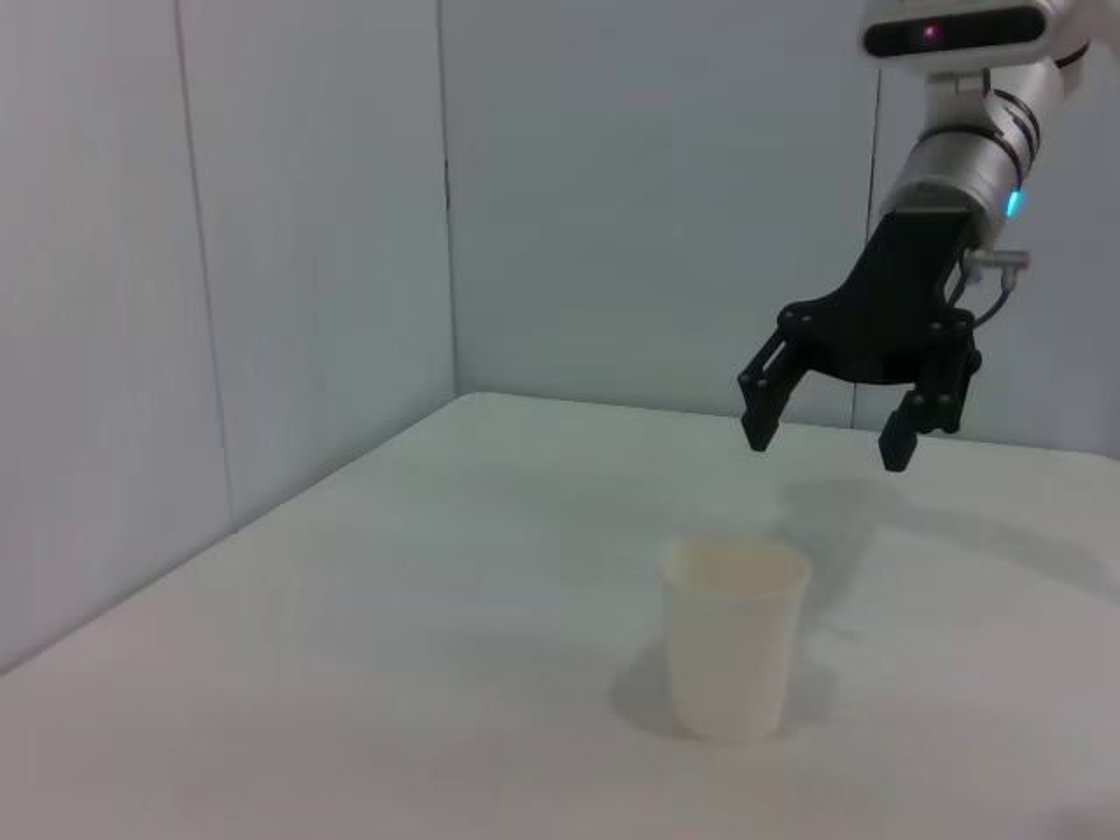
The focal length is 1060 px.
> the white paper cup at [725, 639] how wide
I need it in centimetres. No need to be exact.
Best guess: 6 centimetres.
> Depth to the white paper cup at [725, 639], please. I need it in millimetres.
The depth is 473 millimetres.
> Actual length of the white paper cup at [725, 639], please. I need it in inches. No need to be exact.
Around 4 inches long.
